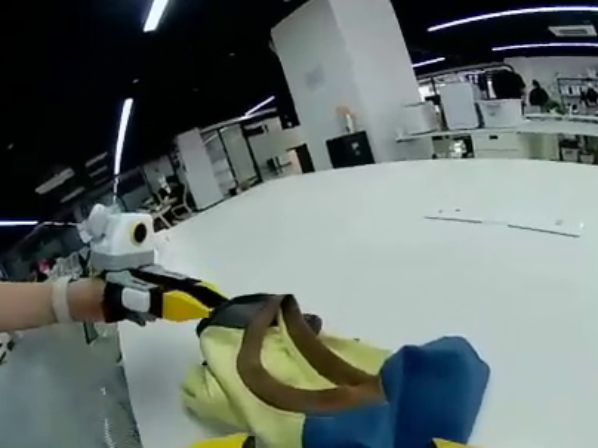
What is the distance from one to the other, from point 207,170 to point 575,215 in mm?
6415

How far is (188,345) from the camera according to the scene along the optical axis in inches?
15.78

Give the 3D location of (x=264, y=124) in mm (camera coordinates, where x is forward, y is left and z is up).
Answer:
(6115, 726, 2033)

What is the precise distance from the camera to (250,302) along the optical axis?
29.4 cm

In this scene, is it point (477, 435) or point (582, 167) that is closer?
point (477, 435)

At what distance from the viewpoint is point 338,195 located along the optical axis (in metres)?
0.950

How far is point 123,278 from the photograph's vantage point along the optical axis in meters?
0.311

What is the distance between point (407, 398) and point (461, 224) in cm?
39.2

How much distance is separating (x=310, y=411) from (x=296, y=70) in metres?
3.591

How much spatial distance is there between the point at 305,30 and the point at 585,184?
3.178 m

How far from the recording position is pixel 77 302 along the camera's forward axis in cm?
30.7

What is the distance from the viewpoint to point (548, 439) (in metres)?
0.115

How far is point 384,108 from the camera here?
2831 millimetres

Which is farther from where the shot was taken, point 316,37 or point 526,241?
point 316,37

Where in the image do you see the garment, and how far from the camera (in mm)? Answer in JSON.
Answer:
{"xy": [333, 396], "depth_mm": 170}

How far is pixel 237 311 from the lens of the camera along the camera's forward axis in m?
0.286

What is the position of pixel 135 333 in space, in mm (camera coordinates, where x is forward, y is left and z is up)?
(511, 318, -189)

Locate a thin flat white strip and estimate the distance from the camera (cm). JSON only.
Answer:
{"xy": [506, 222], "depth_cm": 42.5}
